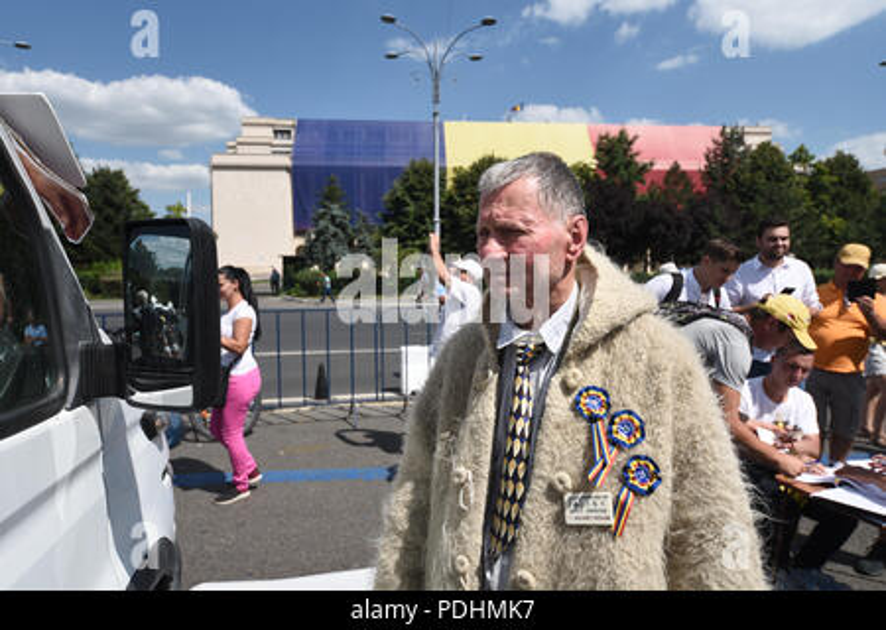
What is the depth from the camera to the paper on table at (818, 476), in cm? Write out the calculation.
Edges: (794, 478), (836, 478)
Real size parallel to the image plane ≈ 21.2 cm
Apparent size = 836 − 794 = 42 px
Focal length ≈ 580 px
Depth = focal length × real size / apparent size = 580 × 21.2 / 42 = 292.8 cm
